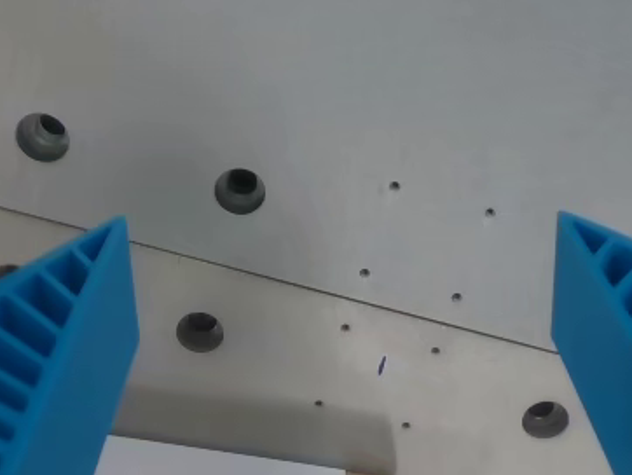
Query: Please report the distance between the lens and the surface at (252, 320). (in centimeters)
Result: 40 centimeters from the camera.
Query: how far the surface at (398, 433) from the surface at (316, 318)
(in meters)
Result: My estimate is 0.06 meters.
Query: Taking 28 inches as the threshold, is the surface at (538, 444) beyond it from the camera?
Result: Nope.
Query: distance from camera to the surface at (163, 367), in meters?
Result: Approximately 0.41 meters.
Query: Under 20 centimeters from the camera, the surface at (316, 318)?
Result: Nope.
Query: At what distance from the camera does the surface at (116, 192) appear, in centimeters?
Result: It's 38 centimeters away.
